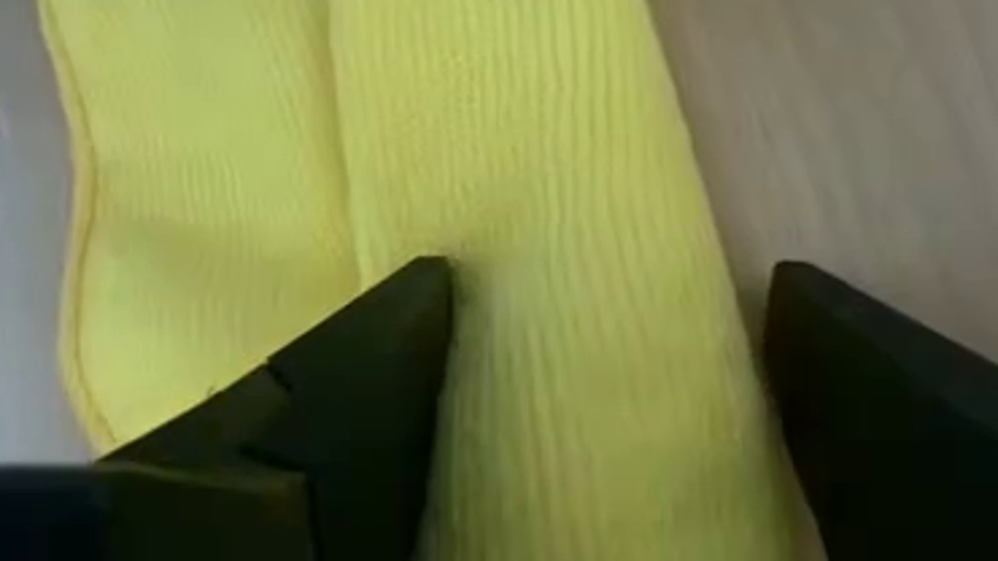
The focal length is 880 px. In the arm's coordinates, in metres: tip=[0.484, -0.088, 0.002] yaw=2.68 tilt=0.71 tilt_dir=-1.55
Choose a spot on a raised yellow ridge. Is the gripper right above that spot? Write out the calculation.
Raised yellow ridge: at (575, 203)
Spot straight below the gripper: (611, 308)
Offset right in the image ≈ 0.000 m
Offset up in the image ≈ 0.010 m
Image right, in the arm's axes = (cos(yaw), sin(yaw)) = (cos(2.68), sin(2.68)) = (-0.895, 0.445)
Image up, in the arm's axes = (-sin(yaw), cos(yaw)) = (-0.445, -0.895)
Move = offset right · image right + offset up · image up = 0.000 · (-0.895, 0.445) + 0.010 · (-0.445, -0.895) = (-0.004, -0.009) m
Goal = tip + move = (0.484, -0.088) + (-0.004, -0.009) = (0.480, -0.097) m
Distance to move = √((-0.004)² + (-0.009)²) = 0.010 m
Lined up (within 0.02 m)? 0.010 < 0.02, so yes
